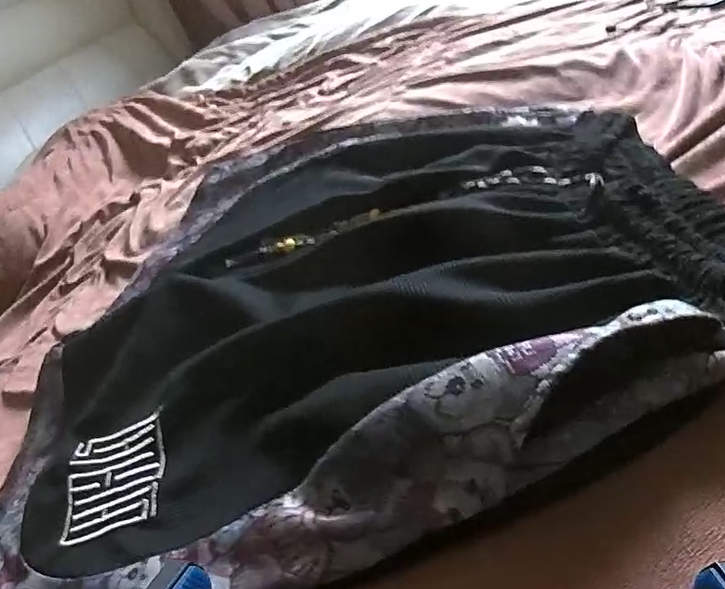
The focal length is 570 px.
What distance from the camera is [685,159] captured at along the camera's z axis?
13.05 inches

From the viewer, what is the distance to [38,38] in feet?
3.585

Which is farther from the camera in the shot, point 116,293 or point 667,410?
point 116,293

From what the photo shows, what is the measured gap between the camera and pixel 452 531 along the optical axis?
0.635 ft

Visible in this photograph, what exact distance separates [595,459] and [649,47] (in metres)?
0.487

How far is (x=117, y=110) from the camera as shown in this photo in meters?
1.036

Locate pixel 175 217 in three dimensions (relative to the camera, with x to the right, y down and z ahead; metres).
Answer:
(-0.222, -0.097, 0.686)

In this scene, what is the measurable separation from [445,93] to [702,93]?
262 mm

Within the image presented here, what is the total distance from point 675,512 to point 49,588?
0.874 ft

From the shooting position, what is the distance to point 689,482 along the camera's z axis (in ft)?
0.556

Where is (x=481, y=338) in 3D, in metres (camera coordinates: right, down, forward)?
(0.046, 0.017, 0.228)

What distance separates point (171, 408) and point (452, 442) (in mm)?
159

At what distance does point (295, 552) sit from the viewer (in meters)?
0.196

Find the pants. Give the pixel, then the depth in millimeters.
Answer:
(366,332), 249 millimeters

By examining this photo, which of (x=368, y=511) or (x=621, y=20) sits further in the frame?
(x=621, y=20)

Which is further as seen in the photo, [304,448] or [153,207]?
[153,207]

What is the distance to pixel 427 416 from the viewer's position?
18.9 cm

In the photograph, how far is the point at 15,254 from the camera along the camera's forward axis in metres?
0.806
